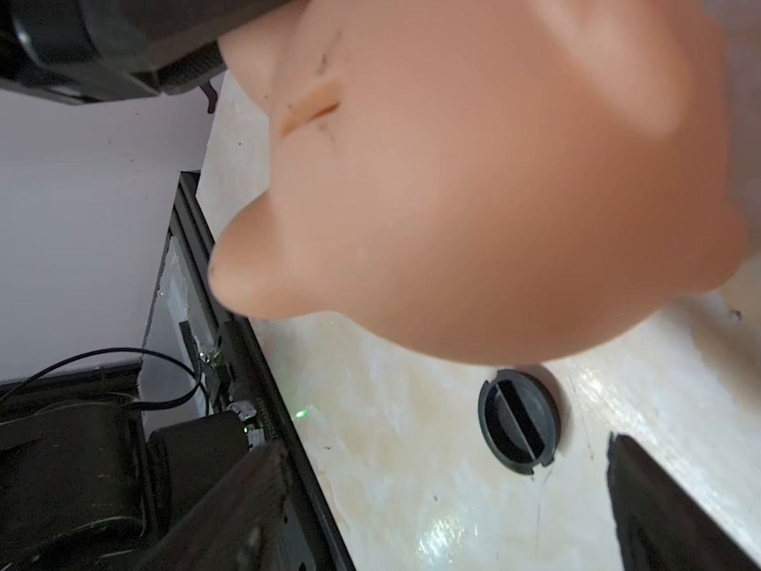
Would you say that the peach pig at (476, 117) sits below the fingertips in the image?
No.
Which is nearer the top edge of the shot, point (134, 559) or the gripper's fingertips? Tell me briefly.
The gripper's fingertips are closer to the top edge than point (134, 559).
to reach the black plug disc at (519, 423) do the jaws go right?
Yes.
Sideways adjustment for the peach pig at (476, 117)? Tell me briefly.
Something like 0.4 cm right.
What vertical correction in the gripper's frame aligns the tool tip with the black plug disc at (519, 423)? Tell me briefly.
Move the gripper 5.0 cm down.
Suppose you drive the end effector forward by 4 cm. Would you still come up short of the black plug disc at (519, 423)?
Yes.
